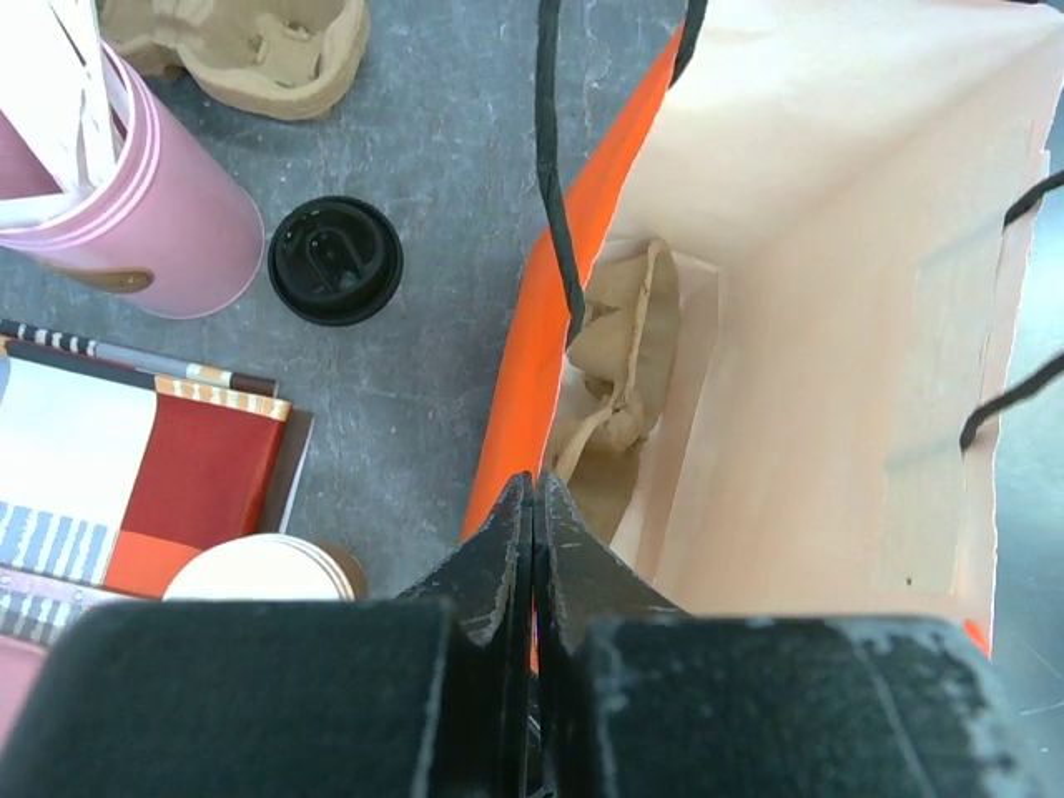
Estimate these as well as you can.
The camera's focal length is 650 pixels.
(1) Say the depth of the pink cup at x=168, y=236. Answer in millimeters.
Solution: About 342 mm.
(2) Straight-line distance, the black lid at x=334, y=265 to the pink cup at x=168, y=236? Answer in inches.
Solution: 4.1 in or so.
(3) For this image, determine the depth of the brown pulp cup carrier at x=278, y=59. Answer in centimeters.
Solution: The depth is 43.8 cm.
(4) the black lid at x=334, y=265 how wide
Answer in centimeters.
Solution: 8.6 cm wide.
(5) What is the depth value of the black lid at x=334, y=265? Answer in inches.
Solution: 16.8 in from the camera.
